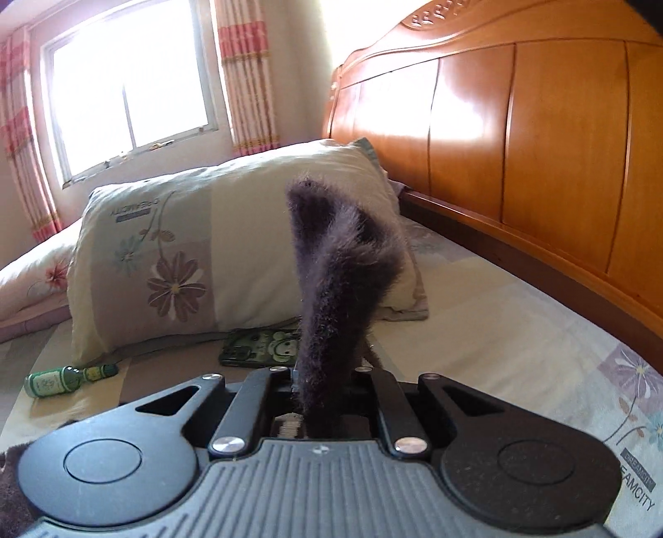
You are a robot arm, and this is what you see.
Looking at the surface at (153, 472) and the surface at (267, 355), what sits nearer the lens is the surface at (153, 472).
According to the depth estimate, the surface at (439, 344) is 40.1 centimeters from the camera.
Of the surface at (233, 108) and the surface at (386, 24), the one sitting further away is the surface at (233, 108).
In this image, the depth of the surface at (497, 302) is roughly 44.8 centimeters.
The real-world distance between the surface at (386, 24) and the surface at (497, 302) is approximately 103.0 centimeters.
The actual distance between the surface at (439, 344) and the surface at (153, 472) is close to 41.0 centimeters.
